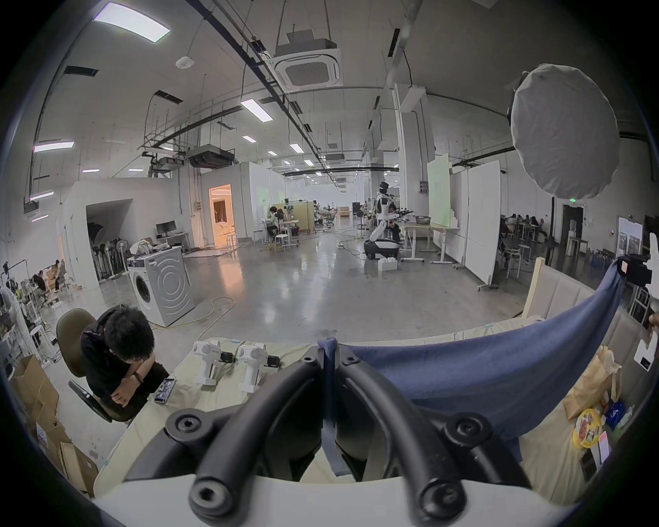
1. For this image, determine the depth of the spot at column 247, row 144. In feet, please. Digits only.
19.1
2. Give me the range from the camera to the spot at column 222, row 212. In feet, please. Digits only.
20.5
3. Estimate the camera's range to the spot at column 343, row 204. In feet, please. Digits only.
21.7
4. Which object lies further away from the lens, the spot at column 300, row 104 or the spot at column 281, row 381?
spot at column 300, row 104
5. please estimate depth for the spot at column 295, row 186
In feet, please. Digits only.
21.7
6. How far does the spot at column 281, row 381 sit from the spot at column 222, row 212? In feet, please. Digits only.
24.6
